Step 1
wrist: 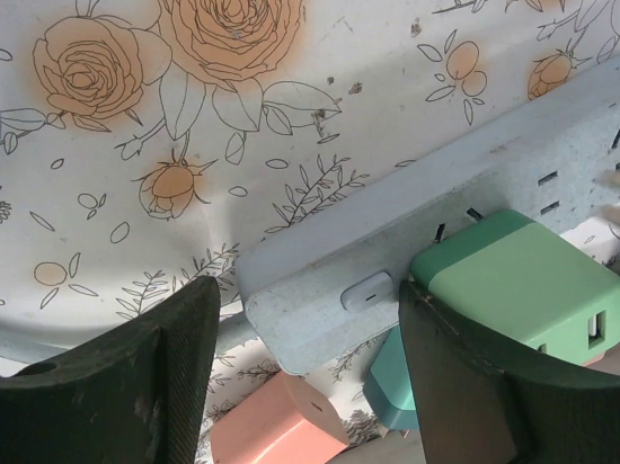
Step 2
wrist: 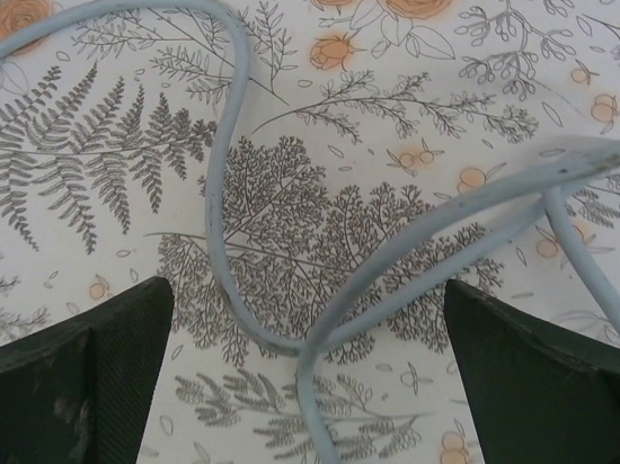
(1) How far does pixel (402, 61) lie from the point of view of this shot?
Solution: 0.216 metres.
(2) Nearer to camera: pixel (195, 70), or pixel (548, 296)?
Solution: Pixel (548, 296).
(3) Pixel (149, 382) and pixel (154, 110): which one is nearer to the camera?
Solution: Pixel (149, 382).
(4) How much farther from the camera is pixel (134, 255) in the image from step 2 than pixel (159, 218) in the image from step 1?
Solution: 0.070 metres.
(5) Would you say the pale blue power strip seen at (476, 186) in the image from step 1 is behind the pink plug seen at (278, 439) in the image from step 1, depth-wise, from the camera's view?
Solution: No.
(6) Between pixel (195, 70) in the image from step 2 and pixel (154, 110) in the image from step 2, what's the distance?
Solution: 0.030 metres.
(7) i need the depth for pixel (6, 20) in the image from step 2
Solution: 0.246 metres.
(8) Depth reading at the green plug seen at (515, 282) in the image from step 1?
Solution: 0.123 metres.
